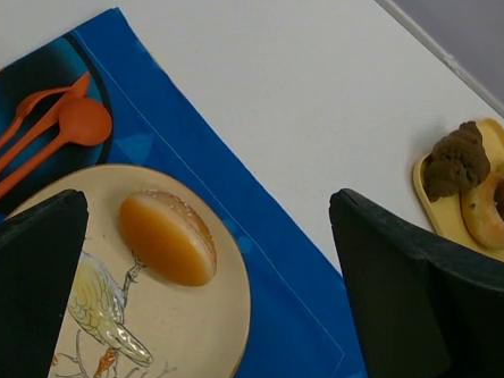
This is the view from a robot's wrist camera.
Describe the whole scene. A white surface is partly covered by a blue cloth or mat, with a cream plate decorated with a bird and branches on it. A bread roll sits on the plate, orange utensils lie at the upper left, and a yellow tray at the right holds a brown lumpy item and a ring-shaped one. Dark gripper fingers reach in from the lower left and lower right.
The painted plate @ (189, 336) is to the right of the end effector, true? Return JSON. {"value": false}
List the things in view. In view are a bread roll, a plate with a bird design, orange utensils, a blue cloth or mat, a yellow tray with a brown lumpy item and a ring-shaped item, a white surface, and two dark gripper fingers.
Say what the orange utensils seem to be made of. They seem to be made of plastic.
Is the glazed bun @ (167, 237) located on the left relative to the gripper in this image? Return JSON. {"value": true}
